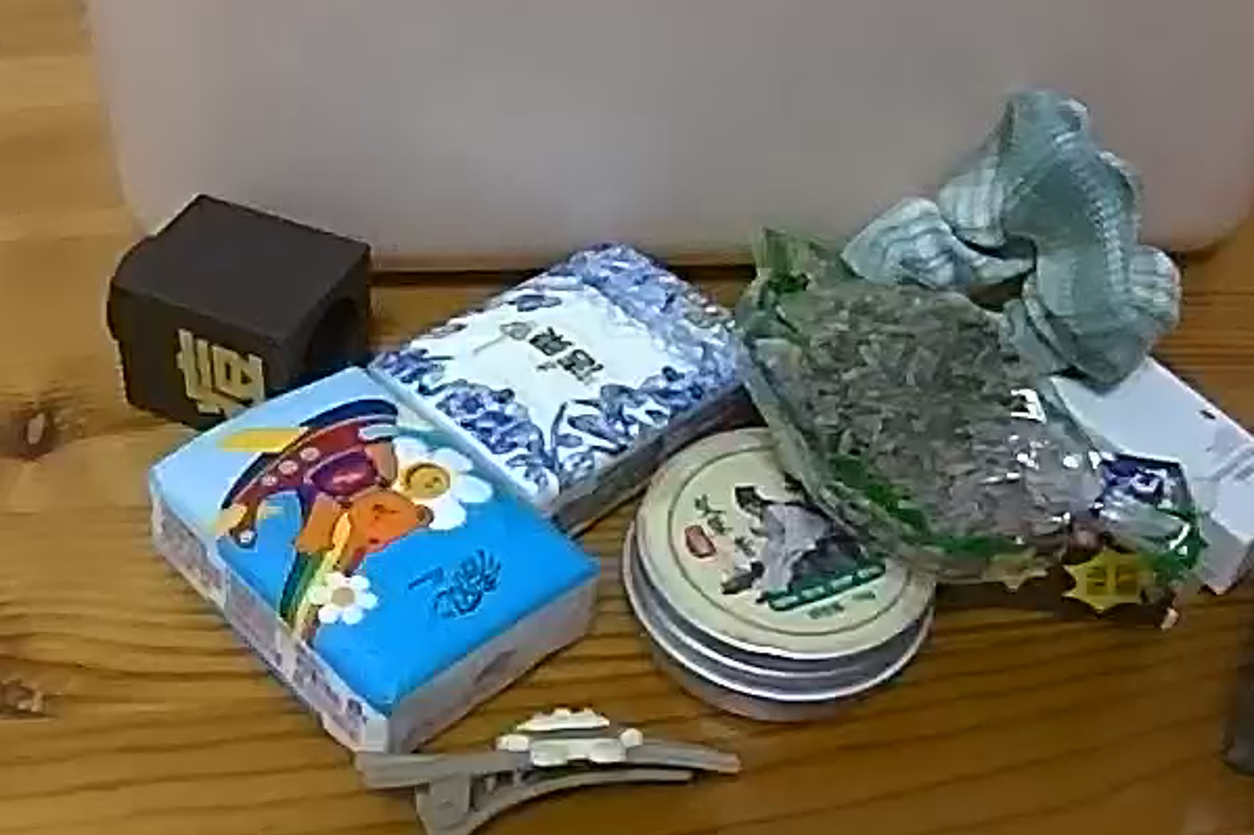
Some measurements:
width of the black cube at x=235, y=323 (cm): 5.2
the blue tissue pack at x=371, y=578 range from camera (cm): 24.9
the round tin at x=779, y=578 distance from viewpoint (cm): 25.6
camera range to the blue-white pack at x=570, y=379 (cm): 28.4
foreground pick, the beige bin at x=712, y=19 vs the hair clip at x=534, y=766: hair clip
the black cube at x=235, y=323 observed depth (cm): 27.7
